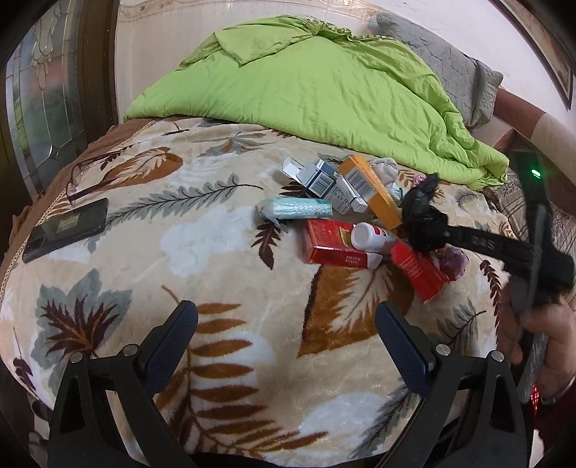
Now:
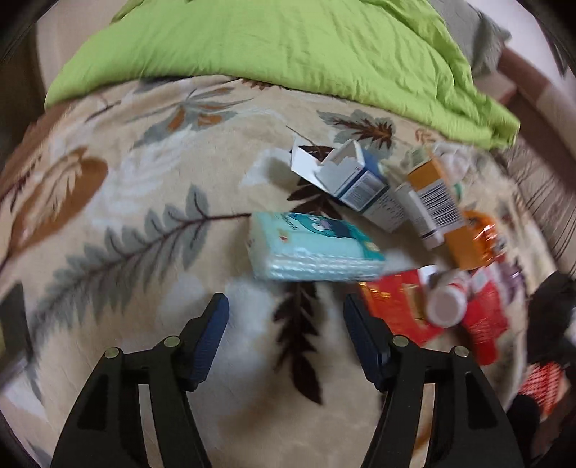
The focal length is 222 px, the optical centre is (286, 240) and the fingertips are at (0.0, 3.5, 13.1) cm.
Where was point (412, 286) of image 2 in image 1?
[346, 230]
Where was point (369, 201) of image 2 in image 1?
[325, 190]
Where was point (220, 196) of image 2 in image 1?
[246, 178]
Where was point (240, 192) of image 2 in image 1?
[256, 178]
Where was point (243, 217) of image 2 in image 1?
[255, 187]
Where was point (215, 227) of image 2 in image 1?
[240, 188]
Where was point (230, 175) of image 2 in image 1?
[253, 170]
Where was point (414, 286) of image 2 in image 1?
[347, 230]
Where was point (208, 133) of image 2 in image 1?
[245, 153]
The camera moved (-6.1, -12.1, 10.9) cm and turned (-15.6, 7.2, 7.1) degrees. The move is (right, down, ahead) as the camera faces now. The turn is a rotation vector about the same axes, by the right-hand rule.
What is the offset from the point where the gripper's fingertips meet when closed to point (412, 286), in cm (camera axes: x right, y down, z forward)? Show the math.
Same point in image 1: (346, 230)
Lens distortion: large, but it mostly cancels out here
Without the rotation = (346, 230) rotated by (15.6, -7.2, -7.1) degrees = (314, 162)
Parallax in y = 162 − 286 = -124 px
Pixels from centre = 162 − 240 = -78 px
Depth = (focal length × move down − pixels from centre × move ahead) ÷ parallax = (222 × (-12.1) − (-78) × 10.9) ÷ (-124) = (-2686.2 − (-850.2)) ÷ (-124) = -1836 ÷ (-124) = 14.8 cm
Right of the camera ≈ 9.6 cm
Down from the camera ≈ 3.5 cm
Offset = (right, down, depth) − fingertips = (9.6, 3.5, 14.8) − (0.0, 3.5, 13.1) = (9.6, 0.0, 1.7) cm
Between the fingers? no
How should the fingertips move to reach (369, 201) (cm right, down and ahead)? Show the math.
Same point in image 1: (325, 190)
Lens distortion: small
Without the rotation = (325, 190) rotated by (15.6, -7.2, -7.1) degrees = (288, 118)
Parallax in y = 118 − 201 = -83 px
Pixels from centre = 118 − 240 = -122 px
Depth = (focal length × move down − pixels from centre × move ahead) ÷ parallax = (222 × (-12.1) − (-122) × 10.9) ÷ (-83) = (-2686.2 − (-1329.8)) ÷ (-83) = -1356.4 ÷ (-83) = 16.3 cm
Right of the camera ≈ 6.5 cm
Down from the camera ≈ -3.1 cm
Offset = (right, down, depth) − fingertips = (6.5, -3.1, 16.3) − (0.0, 3.5, 13.1) = (6.5, -6.6, 3.2) cm
Between the fingers? no
